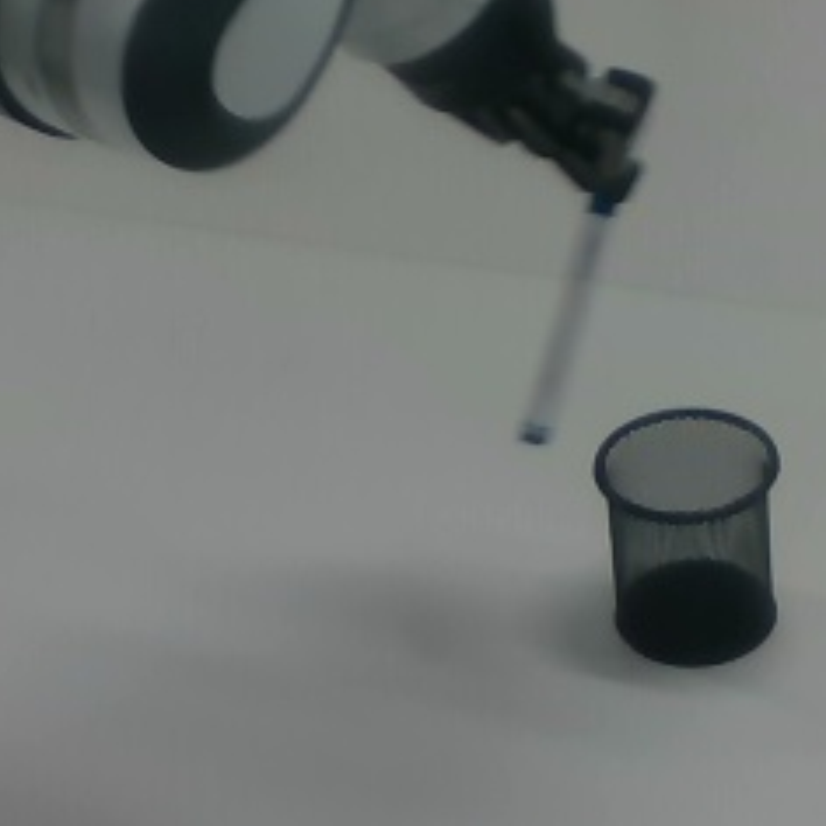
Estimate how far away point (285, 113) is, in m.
0.759
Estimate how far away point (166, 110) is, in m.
0.736
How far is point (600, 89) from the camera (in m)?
0.898
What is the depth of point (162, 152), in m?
0.752
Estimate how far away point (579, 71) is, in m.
0.900
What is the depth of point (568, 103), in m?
0.899
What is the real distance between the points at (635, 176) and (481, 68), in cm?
14.5
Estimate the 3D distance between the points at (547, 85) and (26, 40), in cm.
23.8
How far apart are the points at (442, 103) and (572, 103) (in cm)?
5.7
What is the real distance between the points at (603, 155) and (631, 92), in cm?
4.7
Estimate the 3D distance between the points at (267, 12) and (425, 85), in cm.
15.2
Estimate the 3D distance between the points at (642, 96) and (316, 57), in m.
0.192
